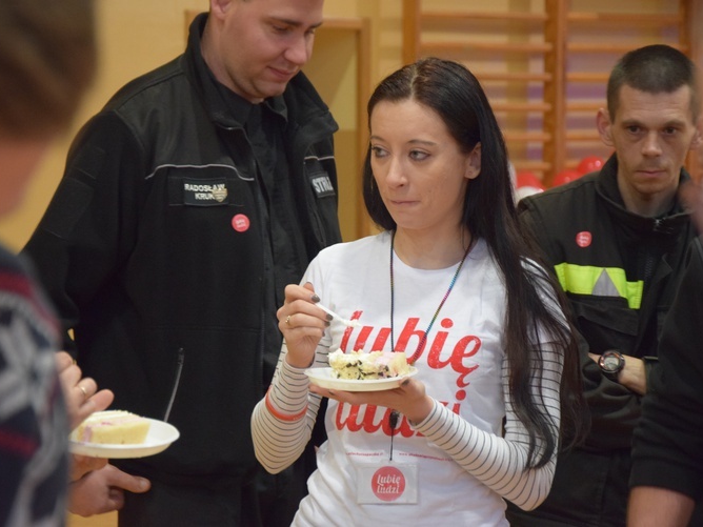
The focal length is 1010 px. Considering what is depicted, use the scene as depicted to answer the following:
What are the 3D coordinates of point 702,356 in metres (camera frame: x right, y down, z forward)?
(0.64, 0.17, 1.84)

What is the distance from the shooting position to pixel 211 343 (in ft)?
9.17

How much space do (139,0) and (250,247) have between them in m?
3.60

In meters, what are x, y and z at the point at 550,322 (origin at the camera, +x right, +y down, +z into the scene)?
(0.47, 0.14, 2.37)

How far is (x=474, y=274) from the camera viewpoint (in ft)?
7.94

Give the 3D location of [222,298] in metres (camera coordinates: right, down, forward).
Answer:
(-0.36, 0.10, 2.81)

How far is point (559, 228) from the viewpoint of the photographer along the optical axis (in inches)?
134

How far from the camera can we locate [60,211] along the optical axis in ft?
8.89

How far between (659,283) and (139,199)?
1643mm

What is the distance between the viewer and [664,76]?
3.55 m

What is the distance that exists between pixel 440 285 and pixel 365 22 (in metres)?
4.35

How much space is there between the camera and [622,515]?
317 cm

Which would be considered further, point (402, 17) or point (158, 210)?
point (402, 17)

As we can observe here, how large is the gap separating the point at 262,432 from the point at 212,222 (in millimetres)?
697

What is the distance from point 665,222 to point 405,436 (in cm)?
147

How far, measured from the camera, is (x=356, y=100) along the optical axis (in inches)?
256

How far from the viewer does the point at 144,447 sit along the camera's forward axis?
180cm

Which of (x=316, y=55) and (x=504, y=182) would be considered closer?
(x=504, y=182)

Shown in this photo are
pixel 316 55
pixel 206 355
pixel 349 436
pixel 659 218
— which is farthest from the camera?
pixel 316 55

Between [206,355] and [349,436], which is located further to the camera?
[206,355]

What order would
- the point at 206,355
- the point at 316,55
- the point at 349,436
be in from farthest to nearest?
1. the point at 316,55
2. the point at 206,355
3. the point at 349,436

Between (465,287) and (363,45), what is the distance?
14.1 feet

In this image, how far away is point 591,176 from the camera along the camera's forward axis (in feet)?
11.7
